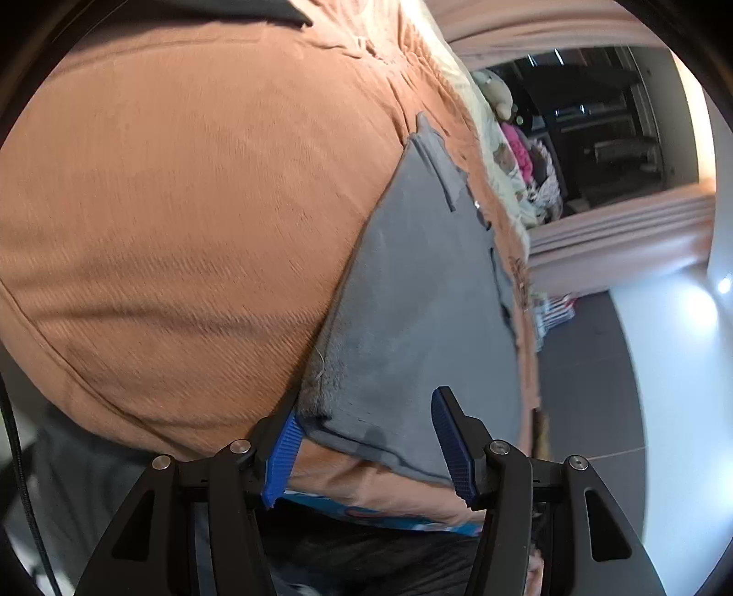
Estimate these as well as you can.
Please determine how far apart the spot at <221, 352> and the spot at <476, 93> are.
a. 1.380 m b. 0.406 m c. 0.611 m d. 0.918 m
a.
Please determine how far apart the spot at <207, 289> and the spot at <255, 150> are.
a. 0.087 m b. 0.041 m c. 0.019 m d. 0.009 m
a.
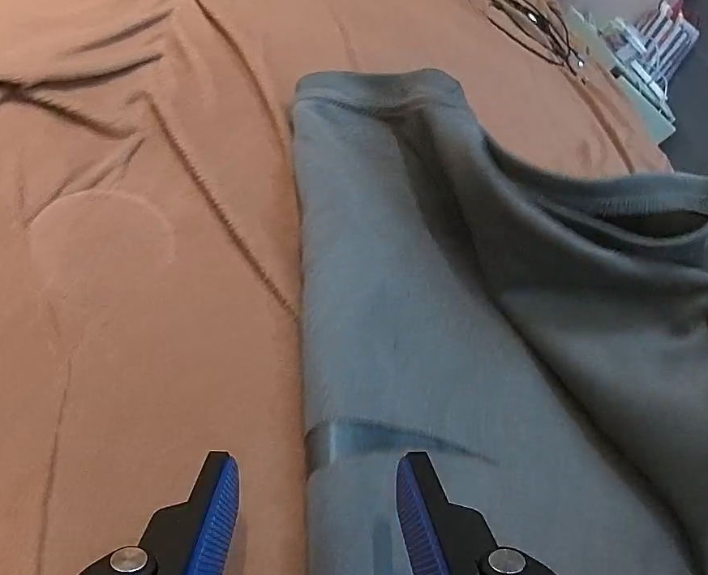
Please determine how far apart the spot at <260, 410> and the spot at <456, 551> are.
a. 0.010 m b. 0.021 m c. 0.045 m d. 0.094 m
d.
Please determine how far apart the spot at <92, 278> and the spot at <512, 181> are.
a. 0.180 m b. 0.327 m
a.
